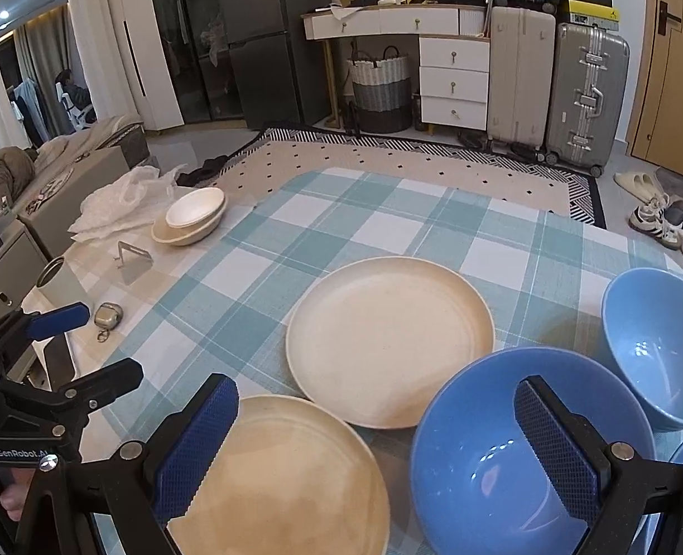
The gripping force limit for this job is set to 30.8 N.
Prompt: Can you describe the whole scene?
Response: Dishes, including round beige plates and blue bowls, sit on a table with a checked cloth, with black gripper parts in the foreground. Behind the table are a patterned rug, a white desk with drawers, a woven basket and upright suitcases. Shoes lie on the floor near a wooden door on the right.

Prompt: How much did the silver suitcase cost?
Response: The photo can't show what the suitcase cost, so I can't tell.

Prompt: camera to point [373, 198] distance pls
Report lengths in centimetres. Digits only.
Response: 59.6

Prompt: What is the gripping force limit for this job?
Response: 30.8 N

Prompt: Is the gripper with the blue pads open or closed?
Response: The gripper is open, with a wide gap between its jaws.

